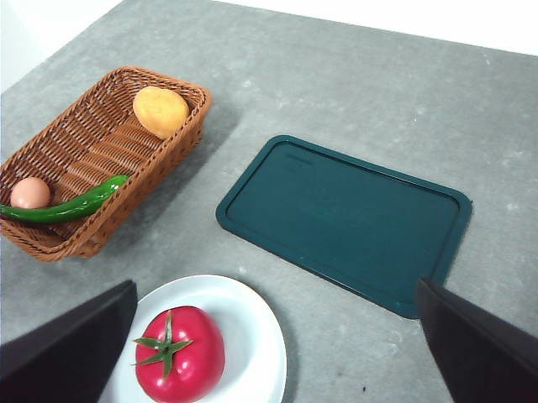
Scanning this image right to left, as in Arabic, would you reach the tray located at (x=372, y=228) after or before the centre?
before
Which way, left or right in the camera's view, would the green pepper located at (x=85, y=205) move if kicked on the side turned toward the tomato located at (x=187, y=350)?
left
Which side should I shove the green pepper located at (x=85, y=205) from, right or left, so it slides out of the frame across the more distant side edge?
left
